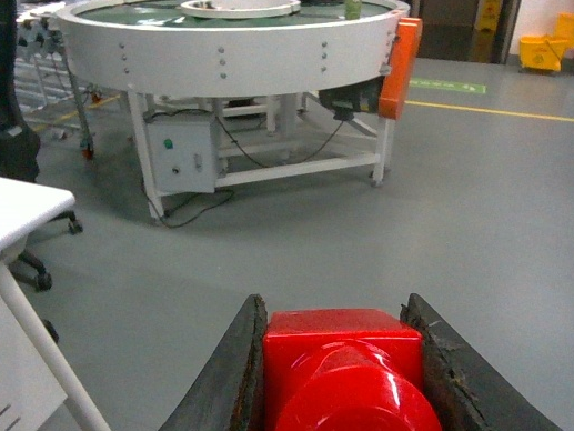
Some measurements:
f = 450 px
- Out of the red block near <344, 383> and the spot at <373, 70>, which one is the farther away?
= spot at <373, 70>
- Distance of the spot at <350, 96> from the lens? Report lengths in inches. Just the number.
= 81.0
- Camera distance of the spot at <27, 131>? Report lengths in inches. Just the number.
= 62.2
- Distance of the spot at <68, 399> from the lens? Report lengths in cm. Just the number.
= 88.6
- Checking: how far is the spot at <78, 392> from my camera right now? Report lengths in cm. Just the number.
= 89.2
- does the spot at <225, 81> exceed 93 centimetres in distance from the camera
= yes
